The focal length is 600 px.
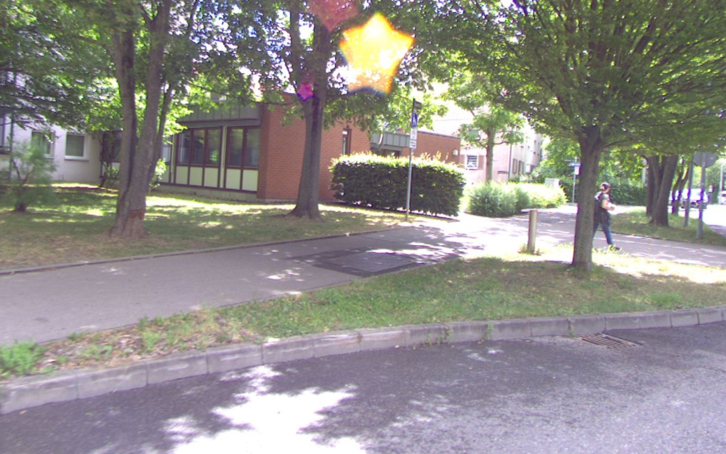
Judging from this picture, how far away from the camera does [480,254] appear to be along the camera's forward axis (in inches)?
440

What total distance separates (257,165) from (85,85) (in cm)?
682

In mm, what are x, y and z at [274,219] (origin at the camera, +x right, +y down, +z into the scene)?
(-2201, -187, 14722)

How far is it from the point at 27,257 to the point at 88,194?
1134 cm

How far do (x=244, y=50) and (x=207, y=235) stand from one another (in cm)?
380

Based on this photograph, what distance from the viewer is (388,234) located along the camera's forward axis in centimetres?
1321

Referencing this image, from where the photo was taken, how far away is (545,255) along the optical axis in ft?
38.3

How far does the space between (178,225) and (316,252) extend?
438 cm

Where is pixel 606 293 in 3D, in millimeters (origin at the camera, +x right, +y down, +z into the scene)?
(2984, 776, 8139)

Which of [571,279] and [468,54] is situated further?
[468,54]

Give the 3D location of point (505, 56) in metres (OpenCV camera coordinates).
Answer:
(2.04, -2.40, 9.03)

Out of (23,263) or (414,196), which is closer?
(23,263)

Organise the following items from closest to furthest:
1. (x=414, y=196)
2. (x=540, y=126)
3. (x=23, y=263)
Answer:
1. (x=23, y=263)
2. (x=540, y=126)
3. (x=414, y=196)

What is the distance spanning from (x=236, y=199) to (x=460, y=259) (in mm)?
11037

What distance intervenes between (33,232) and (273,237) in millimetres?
4322

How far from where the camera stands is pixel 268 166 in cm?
2048

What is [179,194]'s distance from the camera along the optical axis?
21056mm

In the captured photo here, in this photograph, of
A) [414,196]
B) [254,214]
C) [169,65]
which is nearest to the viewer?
[169,65]

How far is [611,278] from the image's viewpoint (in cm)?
948

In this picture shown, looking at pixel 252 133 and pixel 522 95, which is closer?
pixel 522 95

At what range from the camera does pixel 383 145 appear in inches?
1215

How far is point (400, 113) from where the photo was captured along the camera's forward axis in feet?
63.2

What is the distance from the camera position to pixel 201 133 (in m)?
25.5
